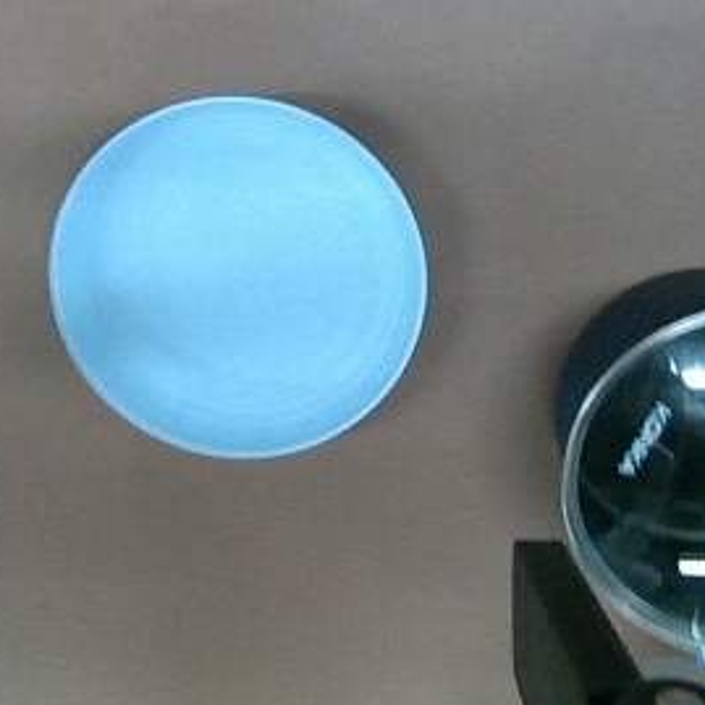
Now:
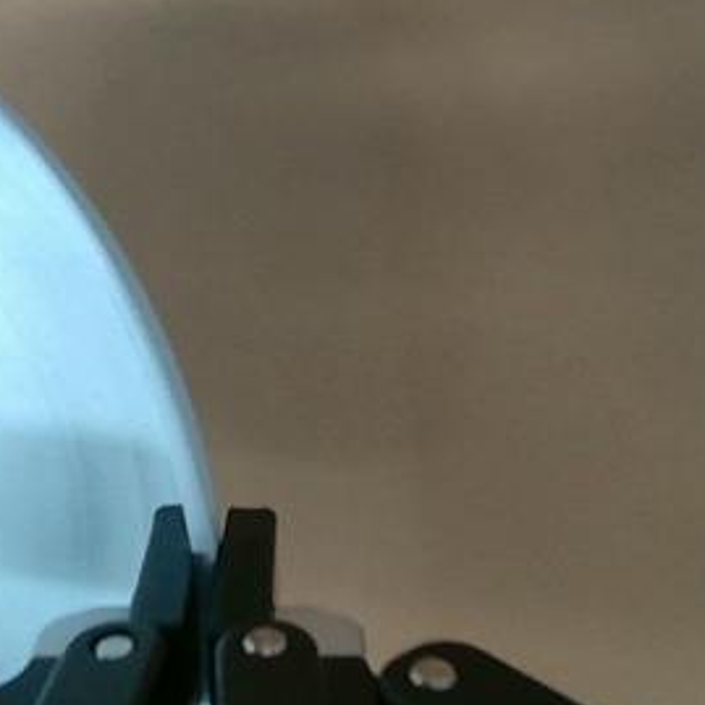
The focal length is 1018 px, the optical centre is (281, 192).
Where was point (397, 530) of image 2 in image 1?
[105, 421]
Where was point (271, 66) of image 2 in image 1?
[3, 42]
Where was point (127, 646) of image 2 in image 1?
on the gripper
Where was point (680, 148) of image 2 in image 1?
[305, 99]
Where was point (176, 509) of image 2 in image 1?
on the gripper
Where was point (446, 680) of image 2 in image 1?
on the gripper
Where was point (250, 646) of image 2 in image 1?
on the gripper
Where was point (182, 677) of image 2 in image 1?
on the gripper
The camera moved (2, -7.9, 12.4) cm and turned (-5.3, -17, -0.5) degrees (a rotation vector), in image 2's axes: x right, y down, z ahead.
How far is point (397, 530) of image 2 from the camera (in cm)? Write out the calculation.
Match in image 1: (105, 421)
Lens distortion: small
With the camera's turn undone = (105, 421) rotated by (5.3, 17, 0.5) degrees = (408, 322)
Parallax in y = 322 - 530 = -208 px
Pixels from centre = 322 - 192 = 130 px
Depth = (focal length × move down - pixels from centre × move ahead) / parallax = (1018 × (-7.9) - 130 × 12.4) / (-208) = (-8042.2 - 1612) / (-208) = -9654.2 / (-208) = 46.4 cm
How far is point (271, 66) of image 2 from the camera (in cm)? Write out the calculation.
Match in image 1: (3, 42)
Lens distortion: small
With the camera's turn undone = (3, 42) rotated by (5.3, 17, 0.5) degrees = (311, -50)
Parallax in y = -50 - 66 = -116 px
Pixels from centre = -50 - 192 = -242 px
Depth = (focal length × move down - pixels from centre × move ahead) / parallax = (1018 × (-7.9) - (-242) × 12.4) / (-116) = (-8042.2 - (-3000.8)) / (-116) = -5041.4 / (-116) = 43.5 cm
